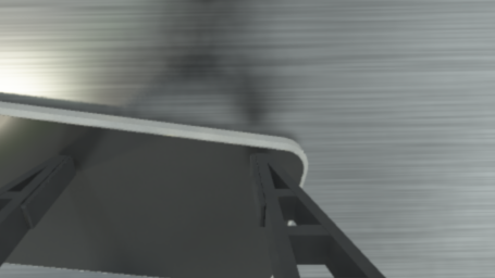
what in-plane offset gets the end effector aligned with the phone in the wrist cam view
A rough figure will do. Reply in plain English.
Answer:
The end effector points straight at the phone after shifting 0.02 m left and 0.01 m down.
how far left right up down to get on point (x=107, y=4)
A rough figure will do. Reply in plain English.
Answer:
To point right at point (x=107, y=4), I need to shift 0.02 m left and 0.05 m up.
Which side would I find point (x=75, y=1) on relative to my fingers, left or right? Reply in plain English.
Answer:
Aligning the TCP with point (x=75, y=1) requires a shift to the left.
